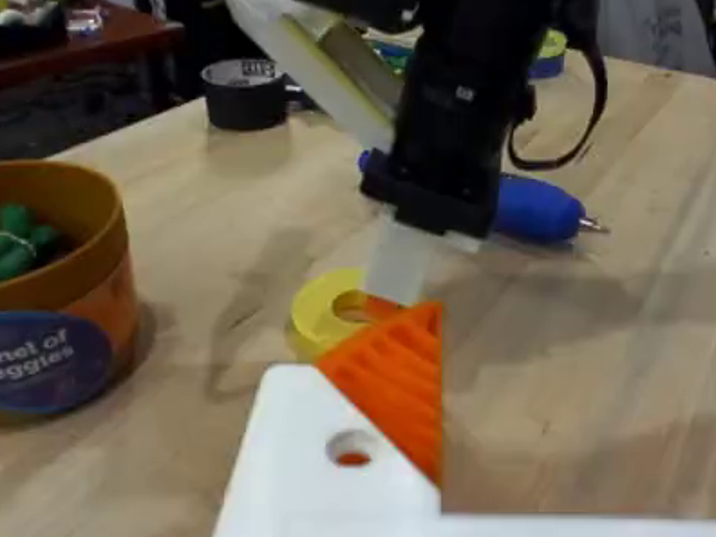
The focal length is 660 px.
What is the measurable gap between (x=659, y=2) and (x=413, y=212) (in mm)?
1229

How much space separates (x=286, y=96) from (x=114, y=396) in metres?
0.45

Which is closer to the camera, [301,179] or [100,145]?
[301,179]

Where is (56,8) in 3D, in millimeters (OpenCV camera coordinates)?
(-542, -473, 1289)

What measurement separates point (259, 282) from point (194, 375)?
0.10m

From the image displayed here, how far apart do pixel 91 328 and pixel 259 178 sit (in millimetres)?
289

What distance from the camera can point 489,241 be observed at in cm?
52.6

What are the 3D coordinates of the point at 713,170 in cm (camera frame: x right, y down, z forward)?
(35.4, -9.8, 62.4)

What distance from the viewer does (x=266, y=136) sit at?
70.2 cm

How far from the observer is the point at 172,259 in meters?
0.52

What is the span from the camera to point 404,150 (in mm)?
303

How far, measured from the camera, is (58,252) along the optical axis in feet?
1.41

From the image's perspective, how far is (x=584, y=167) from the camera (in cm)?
63.4

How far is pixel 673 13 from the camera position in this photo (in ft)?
4.20

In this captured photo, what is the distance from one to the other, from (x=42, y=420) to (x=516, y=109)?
30.3 centimetres

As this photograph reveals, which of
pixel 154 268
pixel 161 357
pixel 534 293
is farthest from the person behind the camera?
pixel 154 268

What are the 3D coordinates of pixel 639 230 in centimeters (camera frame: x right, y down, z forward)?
(23.8, -3.2, 53.6)

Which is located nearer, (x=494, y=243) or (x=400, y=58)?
(x=494, y=243)

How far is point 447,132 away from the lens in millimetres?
290

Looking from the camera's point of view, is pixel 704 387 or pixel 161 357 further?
pixel 161 357

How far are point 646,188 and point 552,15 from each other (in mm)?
381

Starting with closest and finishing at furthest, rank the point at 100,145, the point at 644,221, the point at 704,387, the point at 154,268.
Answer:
the point at 704,387 → the point at 154,268 → the point at 644,221 → the point at 100,145

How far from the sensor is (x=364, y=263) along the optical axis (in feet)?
1.66
